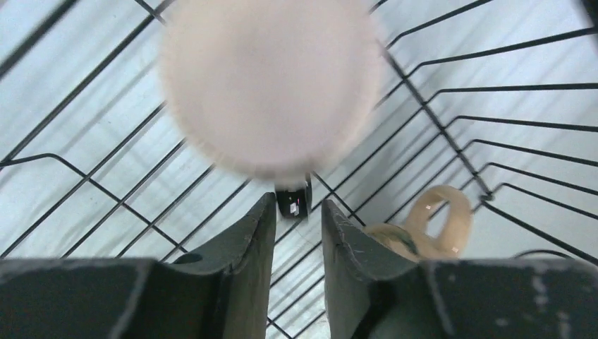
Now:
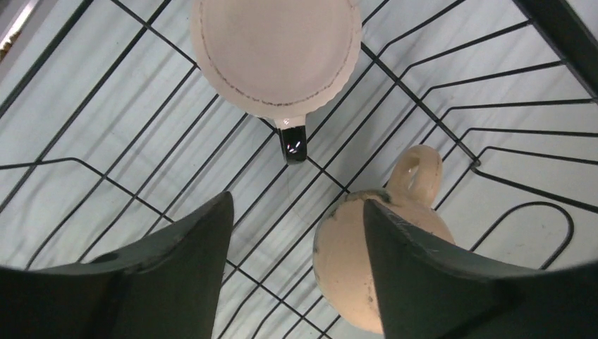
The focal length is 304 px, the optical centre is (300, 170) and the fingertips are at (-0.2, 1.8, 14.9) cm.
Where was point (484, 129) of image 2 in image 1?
[503, 165]
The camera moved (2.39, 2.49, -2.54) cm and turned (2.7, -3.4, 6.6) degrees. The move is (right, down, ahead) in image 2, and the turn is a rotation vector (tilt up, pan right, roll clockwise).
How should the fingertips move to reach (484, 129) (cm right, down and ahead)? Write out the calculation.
In image 1: (503, 165)
Lens distortion: small
Corrected for the turn = (503, 165) rotated by (-2.7, 3.4, -6.6) degrees = (529, 154)
Disparity in x = 529 - 484 = 45 px
Pixels from centre = 529 - 300 = 229 px
Depth = (focal length × move right - pixels from centre × move ahead) / disparity = (304 × 2.39 - 229 × (-2.54)) / 45 = (726.56 - (-581.66)) / 45 = 1308.22 / 45 = 29.1 cm
Right of the camera ≈ 17.8 cm
Down from the camera ≈ -4.0 cm
From the fingertips = (right, down, depth) - fingertips = (17.8, -4.0, 29.1) - (-0.2, 1.8, 14.9) = (18.0, -5.8, 14.2) cm
Between the fingers? no
